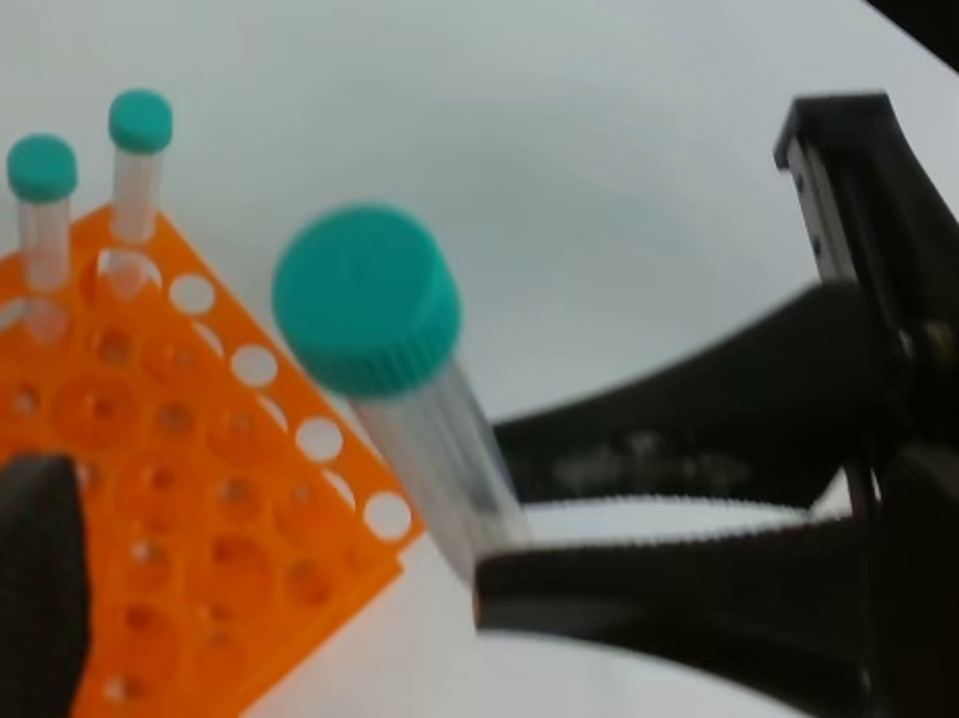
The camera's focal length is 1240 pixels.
Does the teal cap at <364, 302> have a width smaller than 0.8 cm?
A: Yes
B: No
Answer:
B
Would getting the test tube rack at <245, 517> to the teal cap at <364, 302> involve moving it closer to the camera or farther from the camera?
A: farther
B: closer
Answer:
B
The teal cap at <364, 302> stays where it is. Does the test tube rack at <245, 517> need to move up or down in the image to get there?
A: up
B: down
Answer:
A
left or right: which way must the test tube rack at <245, 517> shift to be centred horizontally in the frame?
A: right
B: left
Answer:
A
